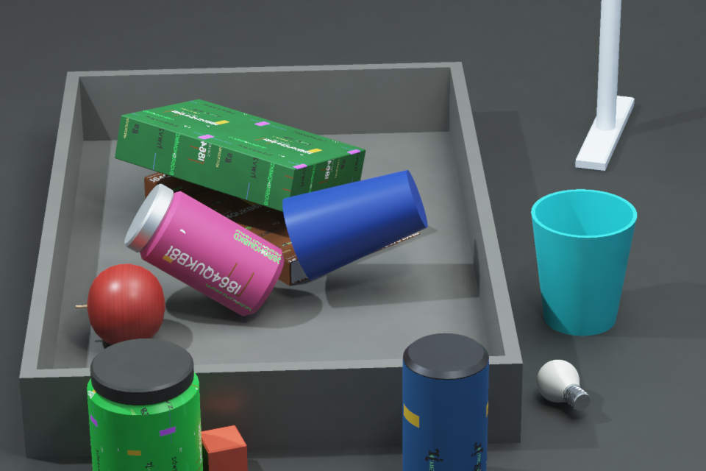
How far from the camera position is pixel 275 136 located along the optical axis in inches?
89.58

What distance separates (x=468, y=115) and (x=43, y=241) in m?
0.460

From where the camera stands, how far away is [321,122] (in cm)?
246.4

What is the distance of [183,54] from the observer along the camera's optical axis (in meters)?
2.664

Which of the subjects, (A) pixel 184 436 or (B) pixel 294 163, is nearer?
(A) pixel 184 436

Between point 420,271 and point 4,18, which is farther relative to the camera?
point 4,18

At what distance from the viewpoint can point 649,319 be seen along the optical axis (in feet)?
6.997

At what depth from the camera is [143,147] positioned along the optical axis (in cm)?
224.5

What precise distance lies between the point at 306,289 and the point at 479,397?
14.82 inches

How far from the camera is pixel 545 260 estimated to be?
208.5 cm

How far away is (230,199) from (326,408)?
1.335ft

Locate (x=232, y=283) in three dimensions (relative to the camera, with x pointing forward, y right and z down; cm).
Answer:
(209.7, -10.5, 4.2)

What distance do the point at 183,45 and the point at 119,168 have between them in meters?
0.321

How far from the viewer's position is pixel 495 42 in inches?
105.77

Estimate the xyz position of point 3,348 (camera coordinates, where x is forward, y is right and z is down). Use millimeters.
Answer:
(2099, -304, 98)

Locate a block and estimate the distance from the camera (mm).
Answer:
[223,450], 1895 mm

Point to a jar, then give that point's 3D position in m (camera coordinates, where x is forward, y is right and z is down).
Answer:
[144, 408], at (1.819, -0.157, 0.131)

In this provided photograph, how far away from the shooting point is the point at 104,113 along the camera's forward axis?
244.9cm

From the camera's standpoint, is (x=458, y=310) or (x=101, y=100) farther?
(x=101, y=100)
